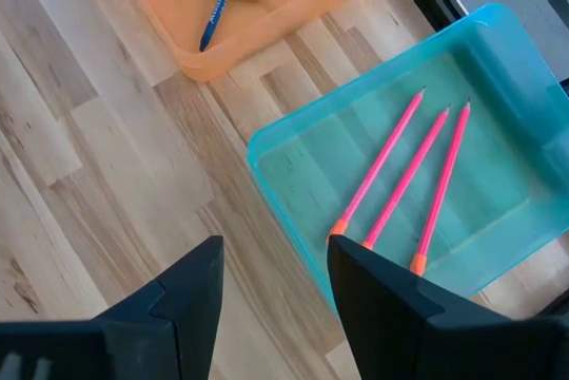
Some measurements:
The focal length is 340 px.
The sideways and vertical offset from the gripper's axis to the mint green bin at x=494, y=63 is 8.6 in to the right and 2.2 in up.
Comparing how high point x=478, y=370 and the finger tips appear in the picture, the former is lower.
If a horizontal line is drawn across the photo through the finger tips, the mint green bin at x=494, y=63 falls above it.
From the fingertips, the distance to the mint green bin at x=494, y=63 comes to 12.9 in.
